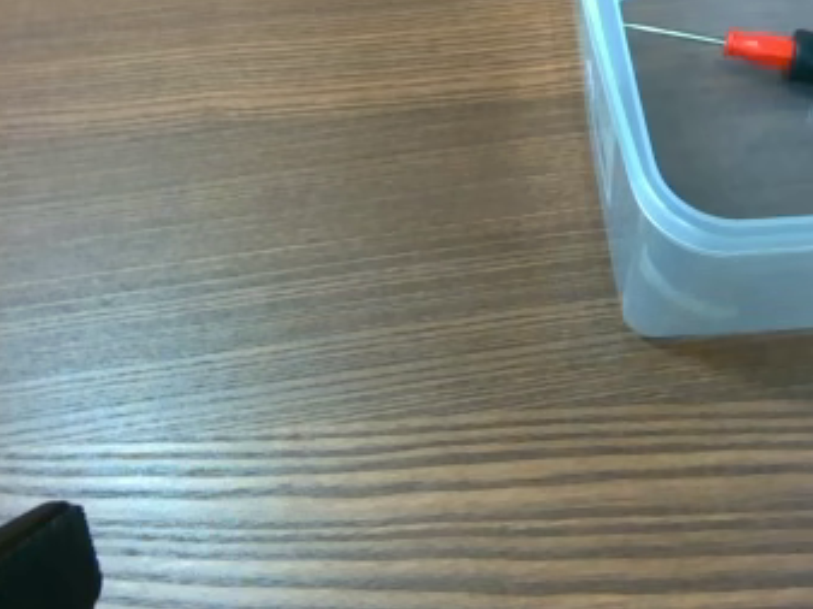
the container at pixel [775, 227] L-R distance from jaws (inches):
right by 2.6
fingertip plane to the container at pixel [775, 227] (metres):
0.083
